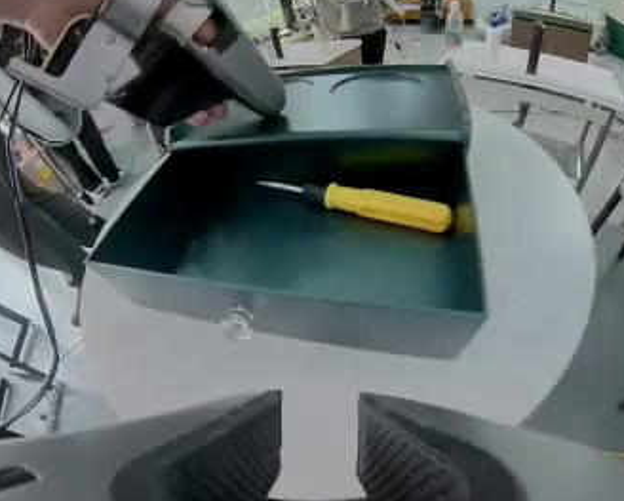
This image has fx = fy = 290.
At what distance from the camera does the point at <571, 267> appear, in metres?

0.156

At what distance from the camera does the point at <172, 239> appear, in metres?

0.236

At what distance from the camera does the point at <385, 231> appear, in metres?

0.199

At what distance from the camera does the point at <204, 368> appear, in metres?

0.173

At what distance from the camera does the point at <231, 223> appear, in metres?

0.243

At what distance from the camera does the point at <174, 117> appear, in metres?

0.200

